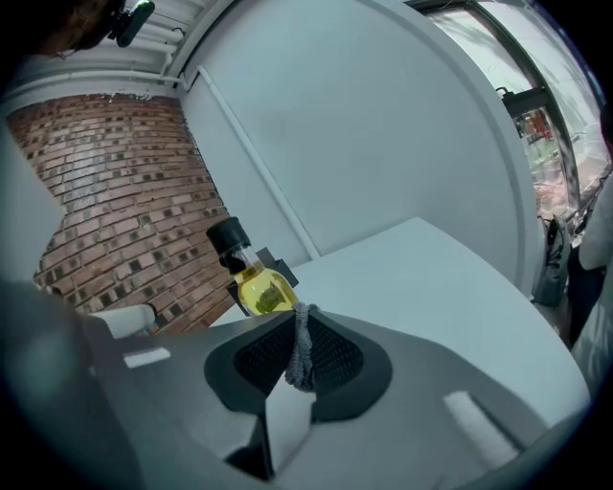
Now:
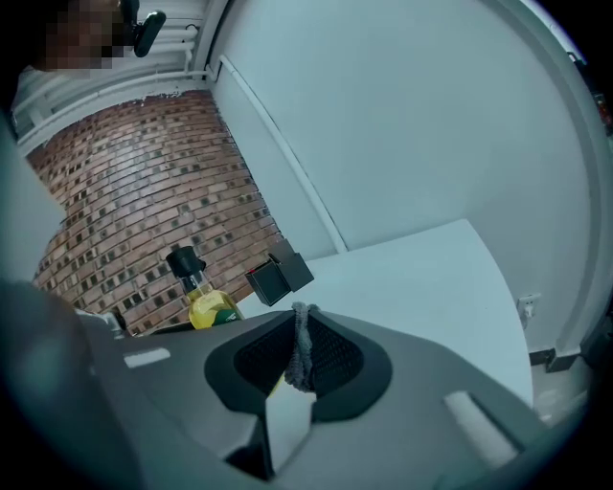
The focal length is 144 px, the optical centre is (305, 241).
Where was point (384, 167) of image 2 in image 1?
[351, 181]
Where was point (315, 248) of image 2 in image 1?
[290, 256]
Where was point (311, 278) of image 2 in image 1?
[296, 282]
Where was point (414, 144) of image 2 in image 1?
[374, 162]
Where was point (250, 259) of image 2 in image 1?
[218, 276]
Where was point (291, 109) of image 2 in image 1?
[268, 126]
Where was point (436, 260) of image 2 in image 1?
[404, 242]
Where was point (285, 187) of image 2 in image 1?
[256, 199]
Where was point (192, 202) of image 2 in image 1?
[154, 213]
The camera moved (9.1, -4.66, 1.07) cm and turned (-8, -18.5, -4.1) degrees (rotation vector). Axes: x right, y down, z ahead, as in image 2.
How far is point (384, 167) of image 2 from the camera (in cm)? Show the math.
In image 1: (351, 181)
Lens distortion: too large to triangulate
Estimated depth ~ 35.1 cm
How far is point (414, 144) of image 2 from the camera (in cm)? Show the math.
In image 1: (374, 162)
Lens distortion: too large to triangulate
Estimated depth ~ 26.9 cm
